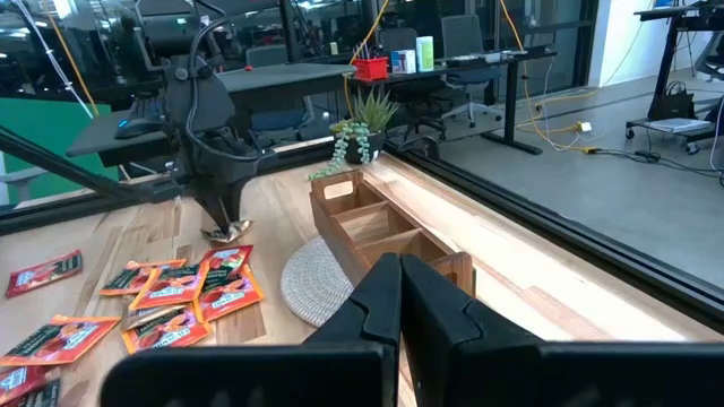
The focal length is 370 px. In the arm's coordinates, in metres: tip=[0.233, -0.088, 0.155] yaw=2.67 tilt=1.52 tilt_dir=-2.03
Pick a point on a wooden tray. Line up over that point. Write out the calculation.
Wooden tray: pixel (368, 230)
Where the gripper would land: below the image
Gap right in the image ~ -0.031 m
Gap up in the image ~ 0.278 m
Image right, in the arm's axes = (cos(yaw), sin(yaw)) = (cos(2.67), sin(2.67)) = (-0.891, 0.454)
Image up, in the arm's axes = (-sin(yaw), cos(yaw)) = (-0.454, -0.891)
Move = gap right * image right + gap up * image up = -0.031 * (-0.891, 0.454) + 0.278 * (-0.454, -0.891) = (-0.099, -0.262) m
New position = tip + move = (0.233, -0.088) + (-0.099, -0.262) = (0.134, -0.350) m
Distance to move = sqrt((-0.099)**2 + (-0.262)**2) = 0.280 m
Lined up already (within 0.02 m)? 0.280 >= 0.02, so no
